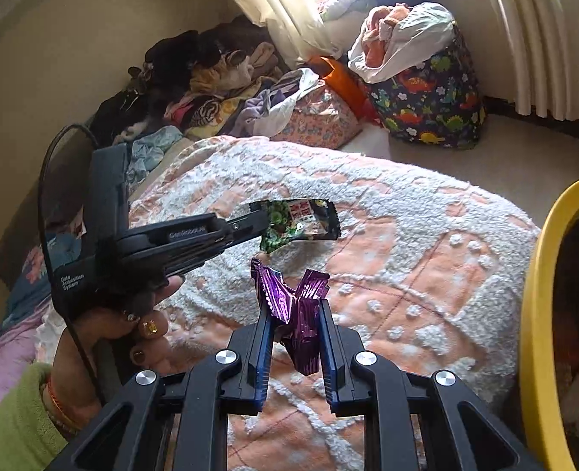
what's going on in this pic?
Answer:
A hand holds a black gripper device over a bed with a pink and white textured cover, with crumpled wrappers near the gripper tips and piles of clothes and bags in the background.
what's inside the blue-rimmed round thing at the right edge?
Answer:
The rim is yellow, not blue; contents unclear.
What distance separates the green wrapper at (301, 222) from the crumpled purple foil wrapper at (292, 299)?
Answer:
roughly 13.3 cm
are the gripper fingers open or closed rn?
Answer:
They're partly open, angled in toward the crumpled wrapper between their tips.
